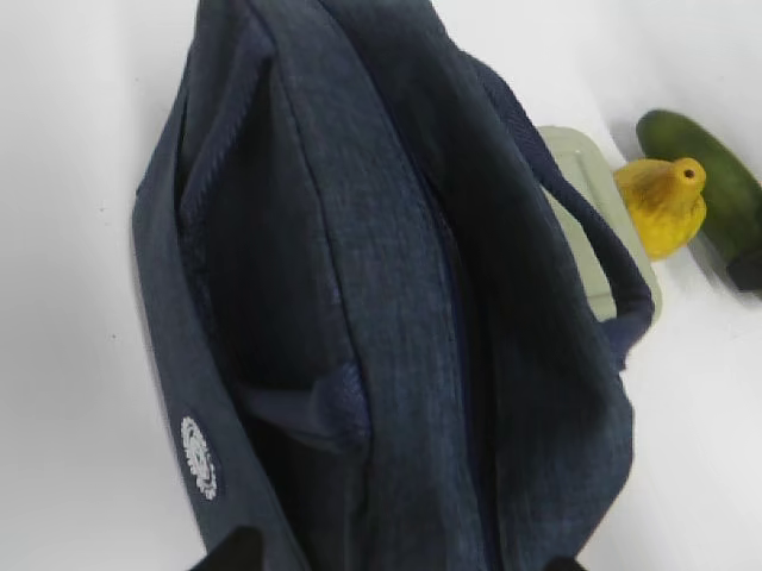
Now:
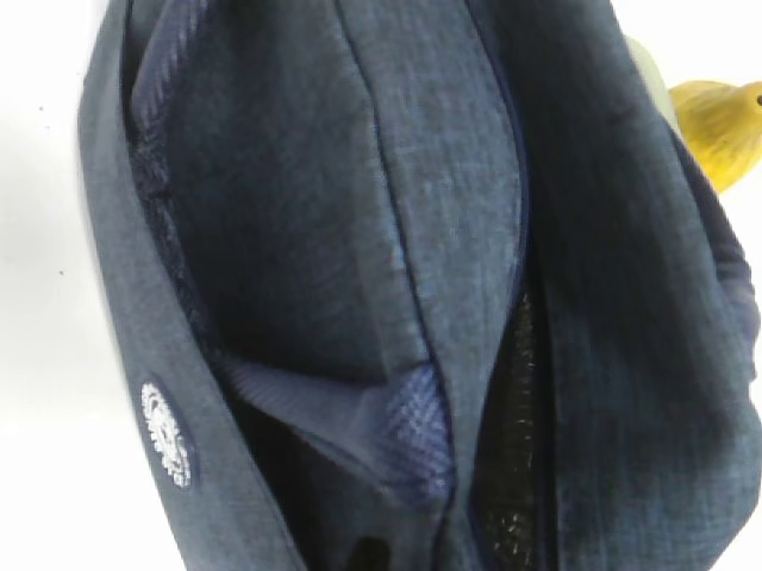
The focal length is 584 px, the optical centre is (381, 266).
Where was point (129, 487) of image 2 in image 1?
[169, 497]
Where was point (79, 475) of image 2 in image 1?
[128, 486]
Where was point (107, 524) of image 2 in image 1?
[151, 529]
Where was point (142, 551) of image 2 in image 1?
[179, 554]
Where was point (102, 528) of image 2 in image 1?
[147, 533]
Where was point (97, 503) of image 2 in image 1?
[142, 511]
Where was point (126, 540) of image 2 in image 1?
[167, 544]
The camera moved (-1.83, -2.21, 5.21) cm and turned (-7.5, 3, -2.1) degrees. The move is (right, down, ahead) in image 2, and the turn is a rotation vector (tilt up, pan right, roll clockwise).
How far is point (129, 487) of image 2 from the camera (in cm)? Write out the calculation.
In image 1: (169, 497)
Lens distortion: small
Corrected for the turn = (169, 497) rotated by (7.5, -3, 2.1) degrees = (136, 408)
Shift in y = 408 - 487 = -79 px
Pixels from centre = 408 - 266 = 142 px
Depth = (focal length * move down - pixels from centre * move ahead) / shift = (584 * (-2.21) - 142 * 5.21) / (-79) = (-1290.64 - 739.82) / (-79) = -2030.46 / (-79) = 25.7 cm
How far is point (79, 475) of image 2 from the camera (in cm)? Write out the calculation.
In image 1: (128, 486)
Lens distortion: small
Corrected for the turn = (128, 486) rotated by (7.5, -3, 2.1) degrees = (95, 397)
Shift in y = 397 - 475 = -78 px
Pixels from centre = 397 - 266 = 131 px
Depth = (focal length * move down - pixels from centre * move ahead) / shift = (584 * (-2.21) - 131 * 5.21) / (-78) = (-1290.64 - 682.51) / (-78) = -1973.15 / (-78) = 25.3 cm
